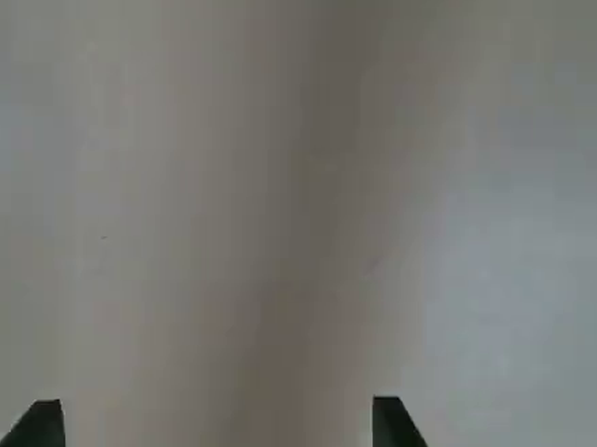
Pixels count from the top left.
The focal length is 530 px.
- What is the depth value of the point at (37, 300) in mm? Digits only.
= 392
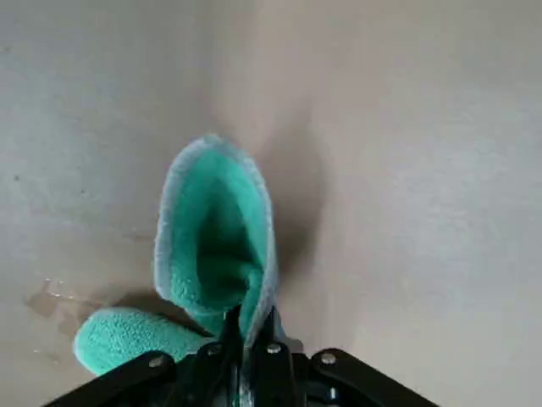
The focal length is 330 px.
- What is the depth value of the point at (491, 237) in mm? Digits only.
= 136
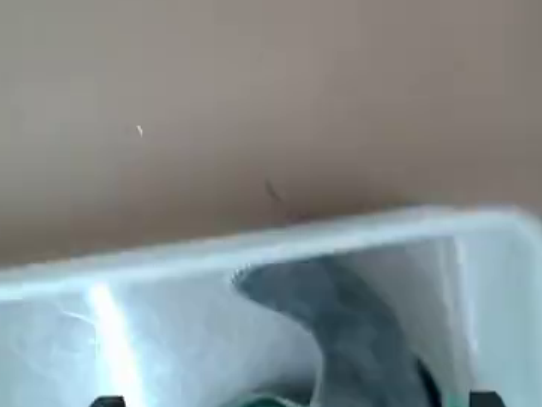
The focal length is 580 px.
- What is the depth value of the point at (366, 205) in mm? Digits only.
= 239
